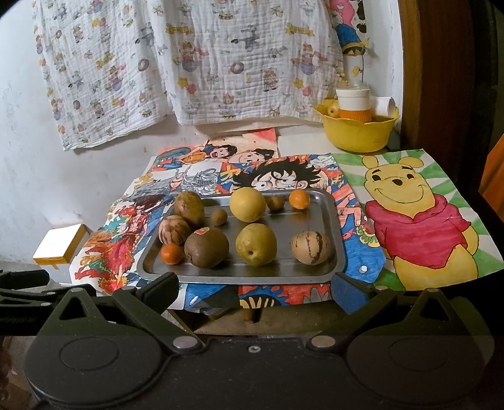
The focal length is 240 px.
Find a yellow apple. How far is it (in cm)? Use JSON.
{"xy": [247, 204], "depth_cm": 36.7}
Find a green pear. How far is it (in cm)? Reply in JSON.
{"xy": [255, 243], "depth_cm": 28.2}
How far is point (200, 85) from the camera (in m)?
0.535
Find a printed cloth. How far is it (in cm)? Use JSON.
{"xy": [189, 63], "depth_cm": 49.2}
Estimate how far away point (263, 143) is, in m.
0.634
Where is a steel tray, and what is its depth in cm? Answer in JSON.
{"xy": [337, 227], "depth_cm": 32.9}
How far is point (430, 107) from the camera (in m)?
0.421
